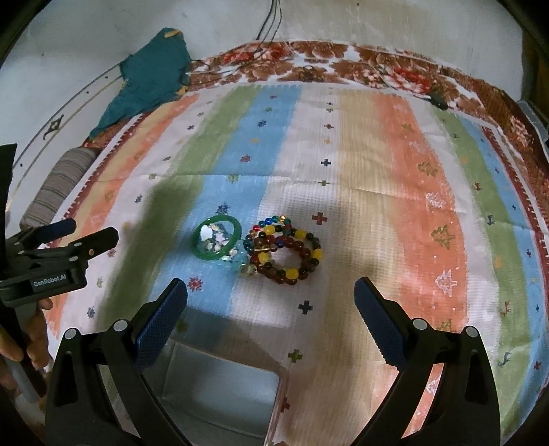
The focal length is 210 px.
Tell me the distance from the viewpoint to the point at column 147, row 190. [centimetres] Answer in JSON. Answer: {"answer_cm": 35.6}
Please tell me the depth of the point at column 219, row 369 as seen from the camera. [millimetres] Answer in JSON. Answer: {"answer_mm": 186}
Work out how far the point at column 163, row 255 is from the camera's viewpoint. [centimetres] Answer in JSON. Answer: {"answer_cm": 27.7}
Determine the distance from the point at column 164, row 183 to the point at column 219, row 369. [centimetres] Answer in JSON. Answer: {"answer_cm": 32.8}
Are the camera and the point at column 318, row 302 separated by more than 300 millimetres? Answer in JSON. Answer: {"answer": false}
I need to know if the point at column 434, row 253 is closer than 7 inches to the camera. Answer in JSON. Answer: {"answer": false}
